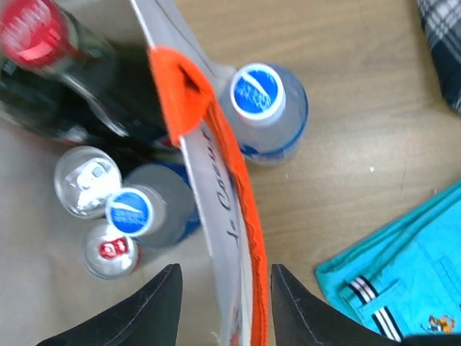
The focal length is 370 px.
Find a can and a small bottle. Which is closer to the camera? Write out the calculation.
Can: at (87, 174), depth ~ 28.3 cm
Small bottle: at (152, 210), depth ~ 21.8 cm
Comparison: 21.8 < 28.3
Closer: small bottle
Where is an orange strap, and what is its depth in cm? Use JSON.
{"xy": [185, 90], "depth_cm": 16.0}
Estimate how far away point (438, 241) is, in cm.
36.5
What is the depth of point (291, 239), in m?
0.416
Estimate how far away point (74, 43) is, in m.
0.145
